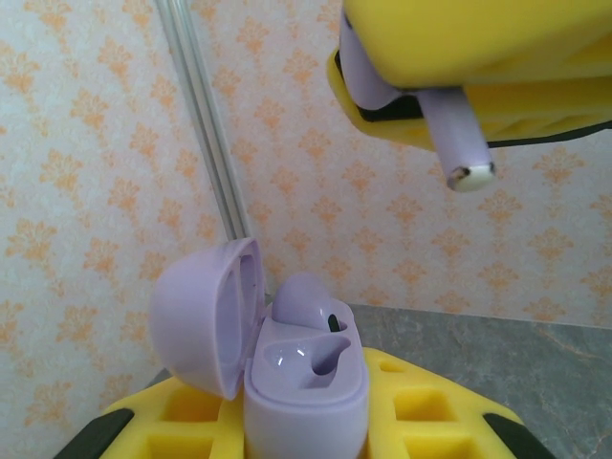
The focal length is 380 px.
The range from the camera to the lid at (202, 316) is 2.1 inches.
The depth of pixel (292, 267) is 30.7 inches.
The range from the camera to pixel (136, 263) is 22.6 inches.
Pixel (320, 312) is at a depth of 3.1 inches.
Comparing pixel (521, 175) with pixel (178, 119), the nearer to the camera is pixel (521, 175).
Seen from the camera, pixel (70, 206) lies at a depth of 18.9 inches.
Pixel (361, 234) is at a depth of 26.7 inches.
